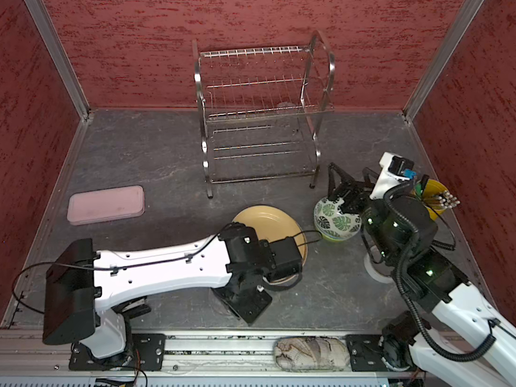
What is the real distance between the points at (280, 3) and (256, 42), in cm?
13.7
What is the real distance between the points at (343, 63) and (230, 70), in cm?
36.9
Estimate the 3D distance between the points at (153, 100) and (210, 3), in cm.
43.7
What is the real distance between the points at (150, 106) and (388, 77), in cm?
84.5
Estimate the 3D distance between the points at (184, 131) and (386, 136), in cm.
69.0
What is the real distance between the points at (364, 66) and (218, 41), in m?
0.481
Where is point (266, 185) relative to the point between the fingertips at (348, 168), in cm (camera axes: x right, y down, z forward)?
-14.9, 7.5, 29.9
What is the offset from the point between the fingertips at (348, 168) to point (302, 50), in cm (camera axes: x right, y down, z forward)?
-5.9, -30.7, 19.4
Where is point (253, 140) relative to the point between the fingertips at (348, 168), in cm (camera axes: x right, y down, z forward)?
-17.9, -6.3, 40.2
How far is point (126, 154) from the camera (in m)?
1.108
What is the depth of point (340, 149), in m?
1.140
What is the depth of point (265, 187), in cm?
102.9
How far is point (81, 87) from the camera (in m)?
1.193
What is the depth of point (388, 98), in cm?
122.8
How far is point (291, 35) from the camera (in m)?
1.012
